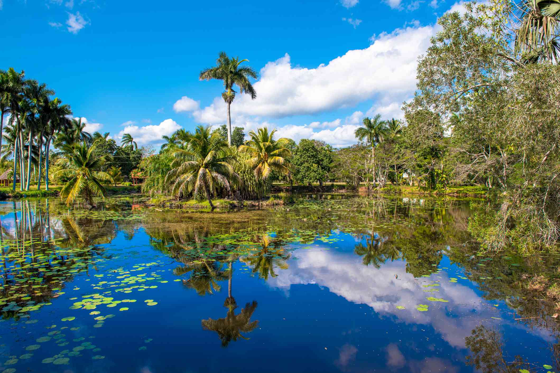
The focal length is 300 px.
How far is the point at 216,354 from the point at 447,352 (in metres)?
3.40

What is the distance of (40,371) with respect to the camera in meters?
3.83

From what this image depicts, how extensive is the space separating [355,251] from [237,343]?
20.7 feet

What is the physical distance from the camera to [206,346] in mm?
4488

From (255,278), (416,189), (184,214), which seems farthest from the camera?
(416,189)

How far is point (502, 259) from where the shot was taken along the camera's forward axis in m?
8.77

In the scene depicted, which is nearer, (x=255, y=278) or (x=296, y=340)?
(x=296, y=340)

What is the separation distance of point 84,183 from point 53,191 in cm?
2098

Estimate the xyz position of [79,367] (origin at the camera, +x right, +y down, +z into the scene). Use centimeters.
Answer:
(-267, 241, 393)

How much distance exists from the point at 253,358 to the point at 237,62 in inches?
1208

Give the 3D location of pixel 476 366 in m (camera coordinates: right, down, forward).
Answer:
(2.71, 2.48, 4.08)

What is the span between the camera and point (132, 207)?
73.6ft

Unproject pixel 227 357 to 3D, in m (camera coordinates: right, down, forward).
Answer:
(-0.75, 2.46, 4.25)

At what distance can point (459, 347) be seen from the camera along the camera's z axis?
4480 mm

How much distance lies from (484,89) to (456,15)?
246 cm

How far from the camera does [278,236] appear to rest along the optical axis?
12062mm

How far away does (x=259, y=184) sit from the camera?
25312mm

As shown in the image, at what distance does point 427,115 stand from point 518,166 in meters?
3.76

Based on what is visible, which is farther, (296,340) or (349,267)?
(349,267)

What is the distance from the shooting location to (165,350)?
173 inches

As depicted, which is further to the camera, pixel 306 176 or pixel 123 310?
pixel 306 176

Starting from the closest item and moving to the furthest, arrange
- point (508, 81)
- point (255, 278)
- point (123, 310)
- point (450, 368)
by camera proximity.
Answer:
1. point (450, 368)
2. point (123, 310)
3. point (255, 278)
4. point (508, 81)

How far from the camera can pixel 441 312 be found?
5594 mm
